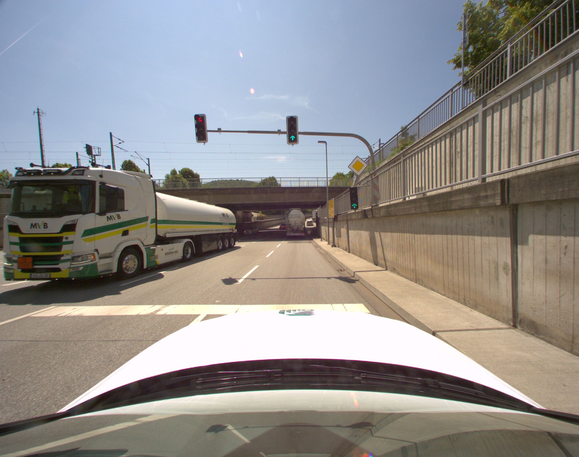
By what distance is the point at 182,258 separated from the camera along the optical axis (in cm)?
995

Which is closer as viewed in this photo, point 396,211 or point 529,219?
point 529,219

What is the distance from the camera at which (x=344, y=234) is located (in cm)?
1318

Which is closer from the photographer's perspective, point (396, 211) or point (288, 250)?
point (396, 211)

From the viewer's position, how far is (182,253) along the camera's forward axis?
9958 mm

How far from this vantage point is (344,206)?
42.2 feet

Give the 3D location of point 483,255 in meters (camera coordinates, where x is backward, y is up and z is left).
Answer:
(-3.28, -0.42, -2.87)

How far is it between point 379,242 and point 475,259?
4.03 meters

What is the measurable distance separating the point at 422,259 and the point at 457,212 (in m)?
1.56

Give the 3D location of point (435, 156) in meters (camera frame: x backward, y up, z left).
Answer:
(-4.46, 1.44, -2.92)

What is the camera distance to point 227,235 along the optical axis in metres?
16.5

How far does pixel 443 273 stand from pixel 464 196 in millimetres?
1616

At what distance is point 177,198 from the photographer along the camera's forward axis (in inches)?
447

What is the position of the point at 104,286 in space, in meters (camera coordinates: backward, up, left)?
(-6.30, -1.70, 5.50)

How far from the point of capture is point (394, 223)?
6.21 metres

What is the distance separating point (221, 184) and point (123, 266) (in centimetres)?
2069

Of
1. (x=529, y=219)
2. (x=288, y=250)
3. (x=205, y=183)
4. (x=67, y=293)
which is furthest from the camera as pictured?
(x=205, y=183)

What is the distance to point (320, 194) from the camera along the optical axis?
101 feet

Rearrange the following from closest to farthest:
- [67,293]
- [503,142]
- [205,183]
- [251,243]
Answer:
1. [503,142]
2. [67,293]
3. [251,243]
4. [205,183]

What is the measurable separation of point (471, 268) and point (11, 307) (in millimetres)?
9024

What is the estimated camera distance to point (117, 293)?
5.59m

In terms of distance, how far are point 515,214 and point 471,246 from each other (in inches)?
34.2

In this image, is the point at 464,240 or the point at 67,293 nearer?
the point at 464,240
